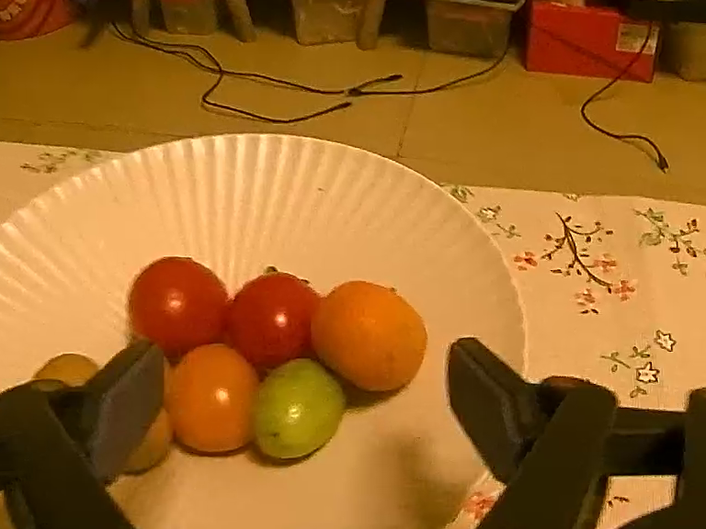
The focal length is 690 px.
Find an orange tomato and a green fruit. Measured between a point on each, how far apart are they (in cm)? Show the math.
Orange tomato: pixel (210, 388), depth: about 20.8 cm
Green fruit: pixel (298, 401), depth: about 19.7 cm
Offset across the image: about 2.8 cm
Depth offset = 20.8 - 19.7 = 1.1 cm
Total distance = sqrt(offset across the image^2 + depth offset^2) = sqrt(2.8^2 + 1.1^2) = 3.0 cm
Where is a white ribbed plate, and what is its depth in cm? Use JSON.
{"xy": [328, 214], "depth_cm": 27.6}
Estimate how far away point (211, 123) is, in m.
1.023
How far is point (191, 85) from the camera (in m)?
1.121
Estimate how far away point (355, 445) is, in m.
0.201
